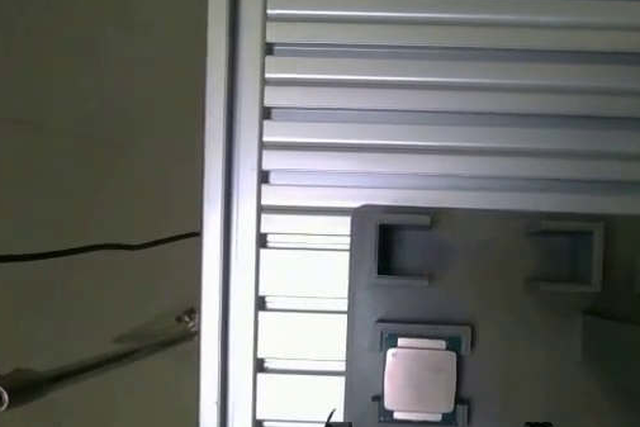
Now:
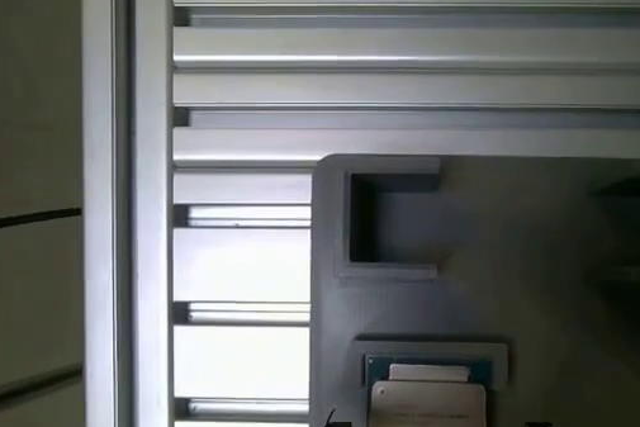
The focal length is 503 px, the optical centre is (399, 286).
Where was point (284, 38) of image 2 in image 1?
[333, 128]
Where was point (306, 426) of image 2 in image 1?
[343, 378]
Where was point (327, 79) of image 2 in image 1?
[361, 155]
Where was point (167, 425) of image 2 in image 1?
[252, 376]
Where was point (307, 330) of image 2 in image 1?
[345, 315]
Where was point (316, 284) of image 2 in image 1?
[352, 287]
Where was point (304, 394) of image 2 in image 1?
[343, 357]
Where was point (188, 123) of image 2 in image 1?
[270, 181]
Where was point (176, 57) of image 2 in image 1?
[265, 138]
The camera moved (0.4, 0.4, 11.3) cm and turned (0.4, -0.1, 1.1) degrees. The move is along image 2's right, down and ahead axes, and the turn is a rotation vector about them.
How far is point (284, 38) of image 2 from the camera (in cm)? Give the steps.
Match in image 1: (333, 128)
Lens distortion: small
Without the rotation = (333, 128) rotated by (-0.4, 0.1, -1.1) degrees = (331, 133)
Shift in y = 133 - 38 = 95 px
Pixels from centre = 133 - 286 = -153 px
Depth = (focal length * move down - pixels from centre * move ahead) / shift = (503 * 0.4 - (-153) * 11.3) / 95 = (201.2 - (-1728.9)) / 95 = 1930.1 / 95 = 20.3 cm
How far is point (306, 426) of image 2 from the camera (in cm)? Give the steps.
Match in image 1: (343, 378)
Lens distortion: small
Without the rotation = (343, 378) rotated by (-0.4, 0.1, -1.1) degrees = (346, 383)
Shift in y = 383 - 426 = -43 px
Pixels from centre = 383 - 286 = 97 px
Depth = (focal length * move down - pixels from centre * move ahead) / shift = (503 * 0.4 - 97 * 11.3) / (-43) = (201.2 - 1096.1) / (-43) = -894.9 / (-43) = 20.8 cm
